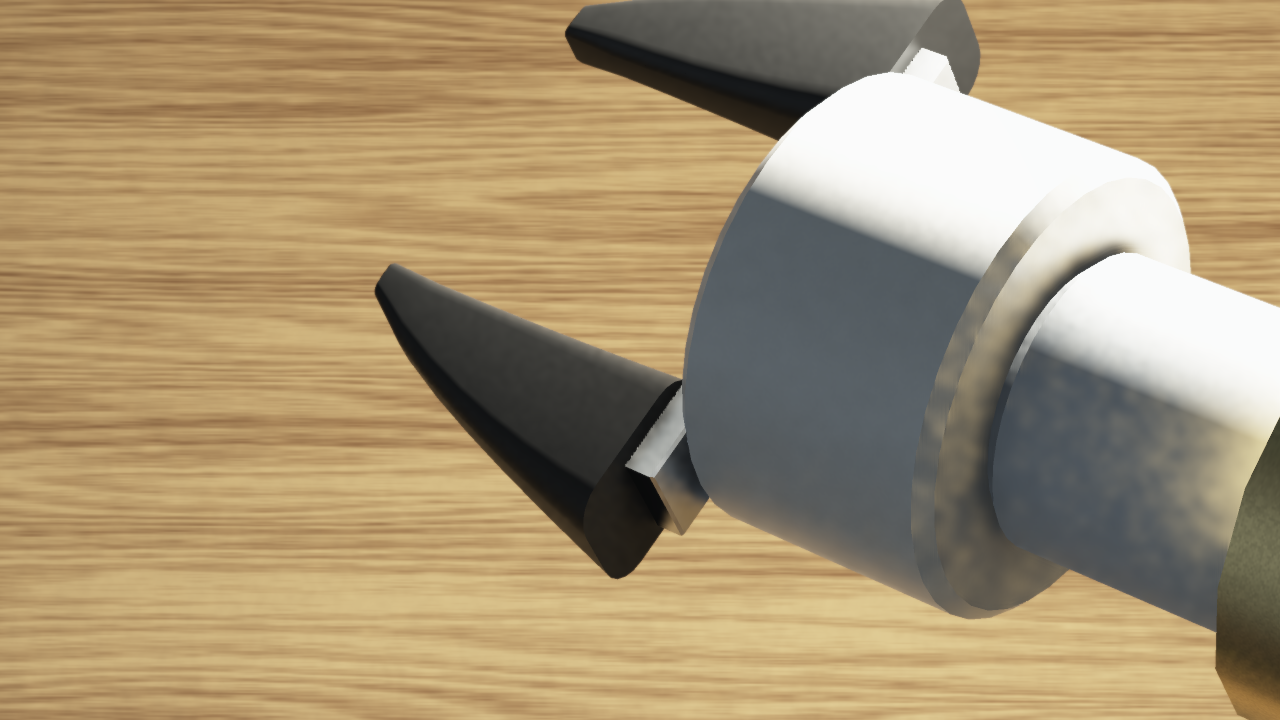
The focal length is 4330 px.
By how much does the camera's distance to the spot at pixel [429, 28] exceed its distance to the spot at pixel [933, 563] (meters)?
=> 0.589 m
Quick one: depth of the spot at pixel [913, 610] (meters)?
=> 1.145 m
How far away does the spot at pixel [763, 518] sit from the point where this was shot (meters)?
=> 0.702 m
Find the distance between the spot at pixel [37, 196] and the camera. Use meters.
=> 1.234 m
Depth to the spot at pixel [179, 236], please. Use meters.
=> 1.224 m
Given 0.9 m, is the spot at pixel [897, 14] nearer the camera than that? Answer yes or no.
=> yes
